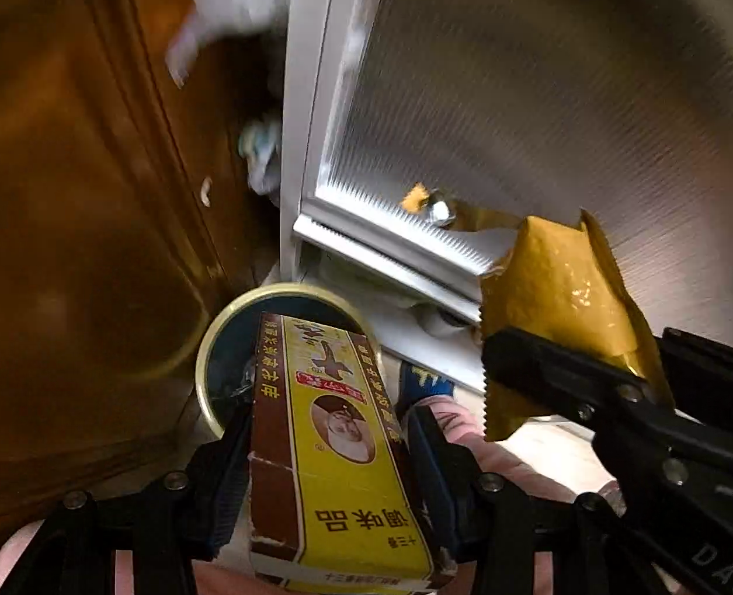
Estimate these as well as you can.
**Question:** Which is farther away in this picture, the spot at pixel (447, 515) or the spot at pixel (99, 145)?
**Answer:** The spot at pixel (99, 145).

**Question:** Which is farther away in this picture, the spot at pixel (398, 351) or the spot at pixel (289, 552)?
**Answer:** The spot at pixel (398, 351).

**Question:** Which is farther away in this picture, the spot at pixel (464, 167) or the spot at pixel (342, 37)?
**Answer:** The spot at pixel (464, 167).

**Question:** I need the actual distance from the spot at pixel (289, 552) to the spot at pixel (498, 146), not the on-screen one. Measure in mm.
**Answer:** ~206mm.

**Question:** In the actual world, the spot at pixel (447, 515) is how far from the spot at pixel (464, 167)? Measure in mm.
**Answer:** ~195mm.

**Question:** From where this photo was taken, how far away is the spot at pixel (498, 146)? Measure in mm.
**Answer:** ~182mm.

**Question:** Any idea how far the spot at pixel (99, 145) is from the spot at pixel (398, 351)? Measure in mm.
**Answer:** ~503mm.

